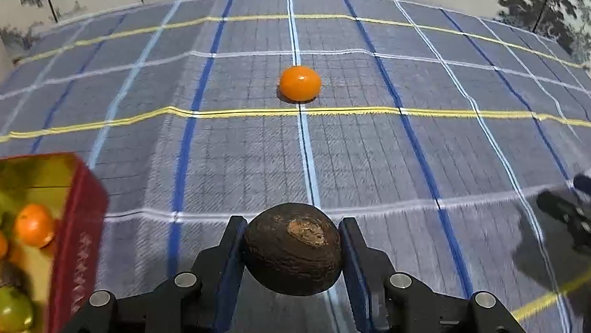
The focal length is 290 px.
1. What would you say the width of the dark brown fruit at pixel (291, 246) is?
3.5 centimetres
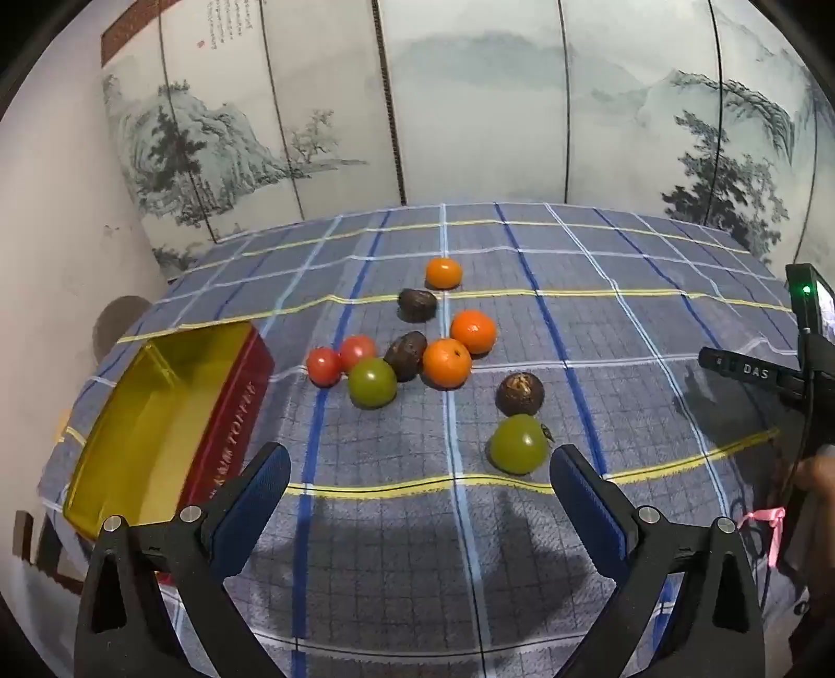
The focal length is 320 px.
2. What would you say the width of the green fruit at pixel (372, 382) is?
3.6 centimetres
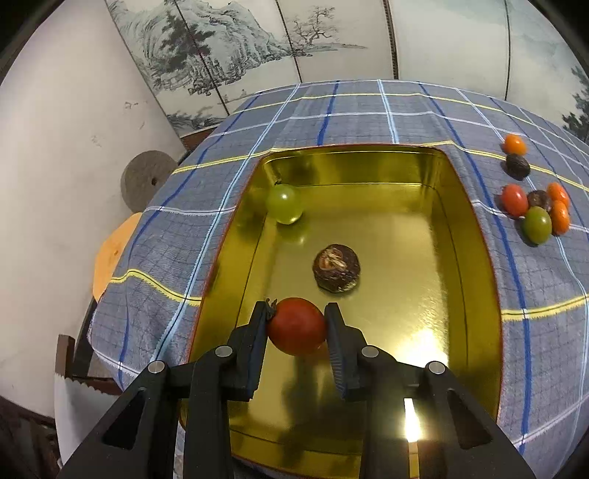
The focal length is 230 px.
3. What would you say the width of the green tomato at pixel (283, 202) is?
3.0 centimetres
